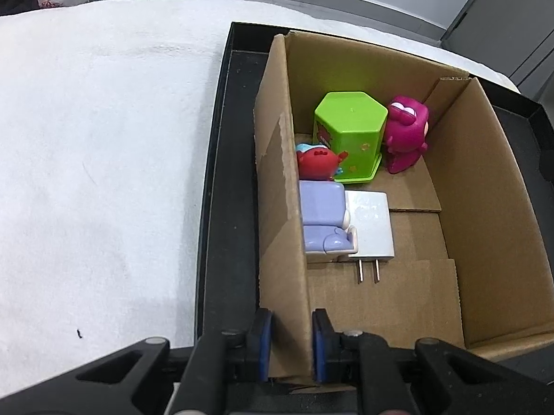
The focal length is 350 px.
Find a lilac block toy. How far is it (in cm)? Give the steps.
Pixel: (323, 217)
Endpoints: (322, 225), (323, 181)
Apparent span = √((323 - 322)² + (225 - 181)²) = 44 px
Actual span ≈ 2.7 cm
Distance from the camera = focal length × actual span / apparent span = 350 × 2.7 / 44 = 21.5 cm
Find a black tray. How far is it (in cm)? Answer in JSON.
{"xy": [221, 203], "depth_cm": 24.7}
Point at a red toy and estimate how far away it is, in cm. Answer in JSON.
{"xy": [318, 163], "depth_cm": 20.4}
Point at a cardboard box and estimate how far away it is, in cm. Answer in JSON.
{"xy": [476, 203], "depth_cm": 23.4}
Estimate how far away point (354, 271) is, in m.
0.235
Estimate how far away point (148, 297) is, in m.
0.211
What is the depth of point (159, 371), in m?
0.080
